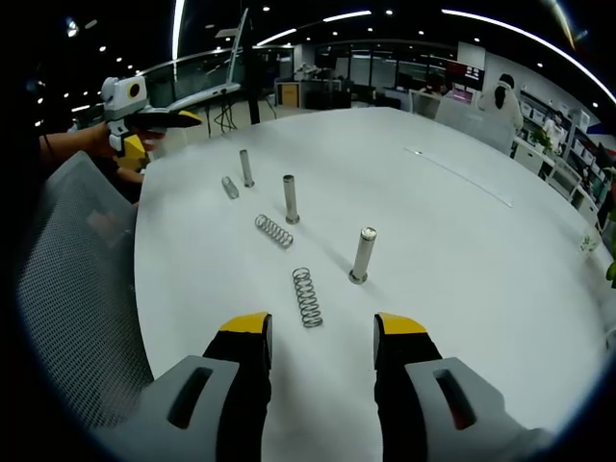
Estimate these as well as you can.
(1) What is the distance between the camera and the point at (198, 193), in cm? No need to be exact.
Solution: ~30 cm
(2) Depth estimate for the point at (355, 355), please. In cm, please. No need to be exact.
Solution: ~13 cm
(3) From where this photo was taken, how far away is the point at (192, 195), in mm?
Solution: ~292 mm
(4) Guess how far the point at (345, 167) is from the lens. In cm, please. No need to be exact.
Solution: ~35 cm
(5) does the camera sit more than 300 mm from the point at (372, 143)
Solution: yep
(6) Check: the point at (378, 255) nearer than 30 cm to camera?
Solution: yep
